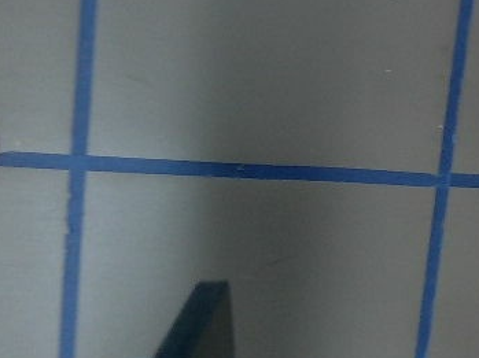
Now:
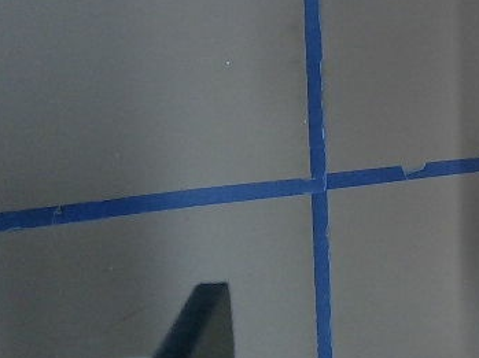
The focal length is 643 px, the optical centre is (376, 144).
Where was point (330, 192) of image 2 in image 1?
[451, 189]
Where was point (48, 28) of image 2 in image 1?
[259, 24]
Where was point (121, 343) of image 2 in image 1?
[266, 283]
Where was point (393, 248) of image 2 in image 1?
out of view
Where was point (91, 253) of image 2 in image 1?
[258, 204]
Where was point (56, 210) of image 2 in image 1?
[239, 166]
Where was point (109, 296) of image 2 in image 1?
[264, 243]
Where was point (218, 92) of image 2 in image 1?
[376, 92]
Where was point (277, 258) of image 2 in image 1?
[400, 238]
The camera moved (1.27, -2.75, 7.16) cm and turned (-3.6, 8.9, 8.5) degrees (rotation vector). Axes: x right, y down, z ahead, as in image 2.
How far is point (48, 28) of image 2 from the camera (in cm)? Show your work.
Match in image 1: (259, 24)
Lens distortion: small
With the camera's turn undone = (259, 24) rotated by (3.6, -8.9, -8.5) degrees = (129, 3)
Parallax in x = 129 - 48 = 81 px
Pixels from centre = 129 - 376 = -247 px
Depth = (focal length · move right - pixels from centre · move ahead) / parallax = (643 · 1.27 - (-247) · 7.16) / 81 = (816.61 - (-1768.52)) / 81 = 2585.13 / 81 = 31.9 cm
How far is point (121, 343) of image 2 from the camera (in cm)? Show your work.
Match in image 1: (266, 283)
Lens distortion: small
With the camera's turn undone = (266, 283) rotated by (3.6, -8.9, -8.5) degrees = (182, 268)
Parallax in y = 268 - 343 = -75 px
Pixels from centre = 268 - 144 = 124 px
Depth = (focal length · move down - pixels from centre · move ahead) / parallax = (643 · (-2.75) - 124 · 7.16) / (-75) = (-1768.25 - 887.84) / (-75) = -2656.09 / (-75) = 35.4 cm
